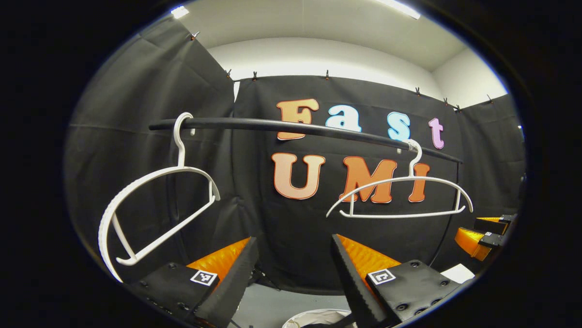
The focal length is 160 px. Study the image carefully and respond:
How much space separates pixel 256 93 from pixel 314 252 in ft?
4.955

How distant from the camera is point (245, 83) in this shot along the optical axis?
45.99 inches

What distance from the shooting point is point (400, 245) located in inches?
29.79

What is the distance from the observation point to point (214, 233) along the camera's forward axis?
833 mm

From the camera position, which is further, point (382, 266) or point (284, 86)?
point (284, 86)

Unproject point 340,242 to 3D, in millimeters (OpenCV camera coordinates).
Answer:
(51, 92, 134)

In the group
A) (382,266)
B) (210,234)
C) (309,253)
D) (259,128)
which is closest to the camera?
(382,266)

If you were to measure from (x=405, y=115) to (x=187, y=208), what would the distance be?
4.961 ft

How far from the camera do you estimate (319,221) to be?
3.213ft

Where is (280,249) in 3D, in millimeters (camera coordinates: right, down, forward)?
(-85, 762, 1046)

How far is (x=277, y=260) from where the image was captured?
1055mm

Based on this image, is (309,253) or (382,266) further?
(309,253)

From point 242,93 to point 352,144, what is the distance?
0.995 metres

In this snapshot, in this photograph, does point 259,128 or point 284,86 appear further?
point 284,86

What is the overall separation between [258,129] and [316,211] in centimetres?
88.2

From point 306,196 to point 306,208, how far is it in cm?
9.5

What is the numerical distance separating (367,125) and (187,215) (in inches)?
49.57

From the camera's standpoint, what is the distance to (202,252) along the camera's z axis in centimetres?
68.4

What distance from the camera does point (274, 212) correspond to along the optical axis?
3.478 ft

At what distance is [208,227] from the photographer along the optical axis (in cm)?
78.5

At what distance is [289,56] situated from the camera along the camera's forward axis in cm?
117.6

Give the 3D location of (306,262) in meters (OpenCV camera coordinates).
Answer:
(0.123, 0.889, 1.002)

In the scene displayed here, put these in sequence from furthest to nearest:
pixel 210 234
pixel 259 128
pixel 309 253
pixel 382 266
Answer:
pixel 309 253 > pixel 210 234 > pixel 259 128 > pixel 382 266
